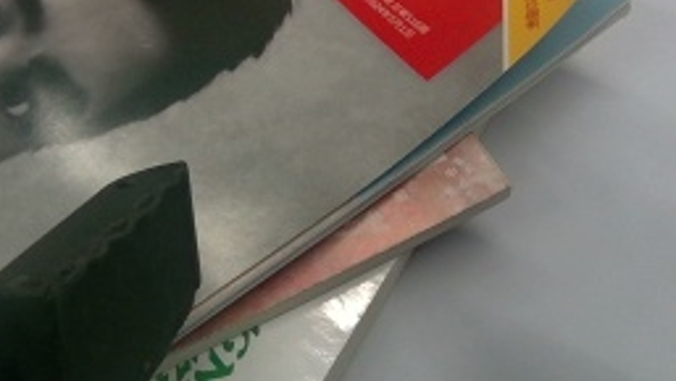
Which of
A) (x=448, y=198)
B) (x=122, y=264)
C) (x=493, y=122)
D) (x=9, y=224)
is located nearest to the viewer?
(x=122, y=264)

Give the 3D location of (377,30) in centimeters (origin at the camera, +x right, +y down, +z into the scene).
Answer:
(1.0, -4.2, 14.6)

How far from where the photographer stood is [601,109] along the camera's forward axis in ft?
0.547

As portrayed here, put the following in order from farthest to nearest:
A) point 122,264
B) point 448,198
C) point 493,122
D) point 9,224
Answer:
1. point 493,122
2. point 448,198
3. point 9,224
4. point 122,264

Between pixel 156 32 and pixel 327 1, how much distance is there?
4.4cm

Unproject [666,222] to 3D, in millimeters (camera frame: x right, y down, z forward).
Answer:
(90, 9, 149)

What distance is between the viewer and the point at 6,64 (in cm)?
14.4

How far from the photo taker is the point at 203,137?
134 mm

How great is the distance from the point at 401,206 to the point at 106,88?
0.076 meters

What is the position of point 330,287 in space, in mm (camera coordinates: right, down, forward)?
(-1, 21, 128)

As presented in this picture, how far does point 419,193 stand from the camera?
5.16 inches

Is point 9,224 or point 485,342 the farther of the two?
point 485,342

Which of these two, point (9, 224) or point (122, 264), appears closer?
point (122, 264)

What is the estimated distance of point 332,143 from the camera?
0.133 meters

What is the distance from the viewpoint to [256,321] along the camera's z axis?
0.126 metres

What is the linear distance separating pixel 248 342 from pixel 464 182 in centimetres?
5.9

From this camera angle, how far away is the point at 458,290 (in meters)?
0.146

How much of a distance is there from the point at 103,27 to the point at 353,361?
10.4cm

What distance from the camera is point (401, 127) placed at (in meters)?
0.134

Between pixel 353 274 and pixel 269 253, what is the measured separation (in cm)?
2.0

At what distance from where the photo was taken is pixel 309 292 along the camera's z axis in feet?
0.413

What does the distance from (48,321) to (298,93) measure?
0.087 meters

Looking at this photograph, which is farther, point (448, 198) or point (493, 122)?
point (493, 122)
